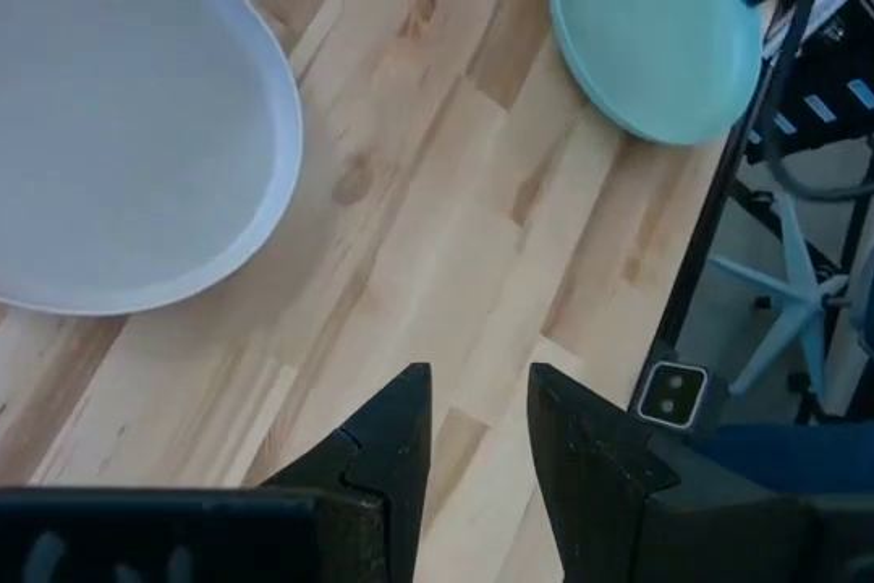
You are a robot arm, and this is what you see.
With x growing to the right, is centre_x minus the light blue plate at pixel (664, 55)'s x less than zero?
Yes
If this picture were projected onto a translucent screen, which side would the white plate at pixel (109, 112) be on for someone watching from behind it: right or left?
Right
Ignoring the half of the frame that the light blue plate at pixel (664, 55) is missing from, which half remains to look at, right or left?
Right
